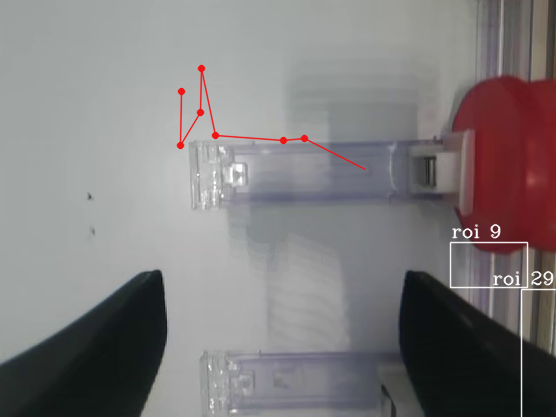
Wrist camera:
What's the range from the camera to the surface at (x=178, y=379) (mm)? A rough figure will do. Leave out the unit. 270
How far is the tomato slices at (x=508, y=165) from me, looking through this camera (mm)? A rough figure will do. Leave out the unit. 180
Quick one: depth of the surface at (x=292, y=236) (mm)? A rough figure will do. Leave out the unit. 259
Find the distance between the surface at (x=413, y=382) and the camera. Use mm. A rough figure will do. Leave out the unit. 110
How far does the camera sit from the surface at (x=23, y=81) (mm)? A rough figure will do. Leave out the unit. 252
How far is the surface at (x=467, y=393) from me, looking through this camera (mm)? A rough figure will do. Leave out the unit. 81
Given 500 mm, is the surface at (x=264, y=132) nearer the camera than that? yes
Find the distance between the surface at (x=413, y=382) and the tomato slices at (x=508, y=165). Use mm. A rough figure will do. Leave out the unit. 111
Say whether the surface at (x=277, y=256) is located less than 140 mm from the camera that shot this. no
